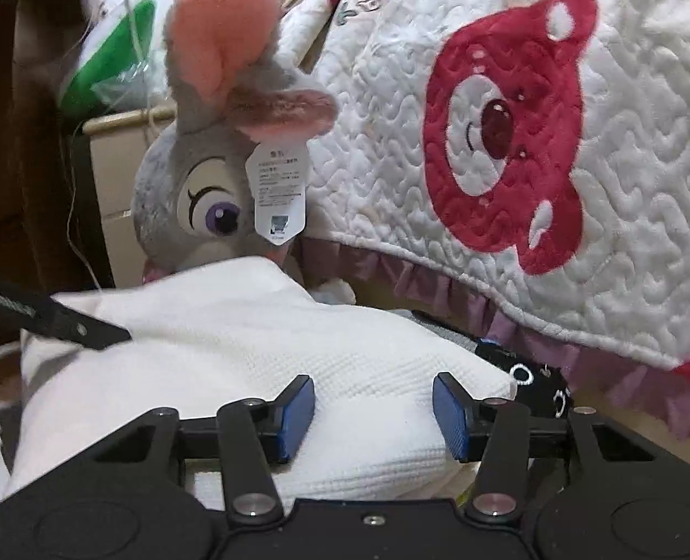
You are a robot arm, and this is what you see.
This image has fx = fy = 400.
**Question:** quick q: point column 568, row 75 under 10 cm from the cam? Write 1 for yes and 0 for no.
**Answer:** 0

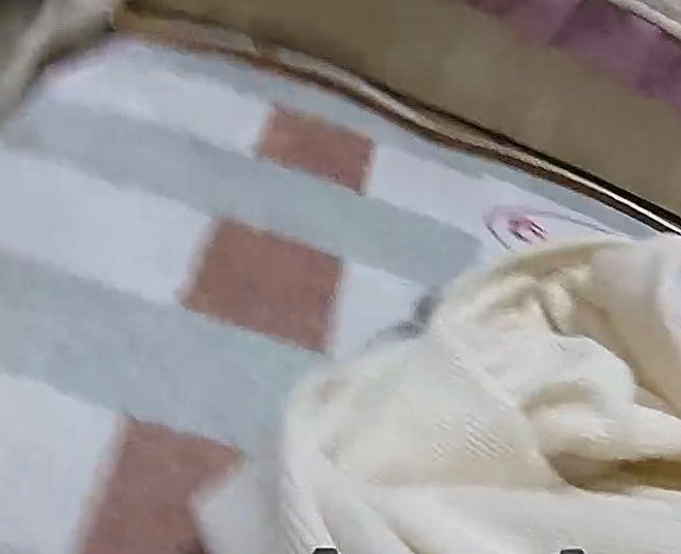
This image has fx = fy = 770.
**Question:** quick q: point column 526, row 225 under 30 cm from the cam? Write 1 for yes and 0 for no.
**Answer:** 0

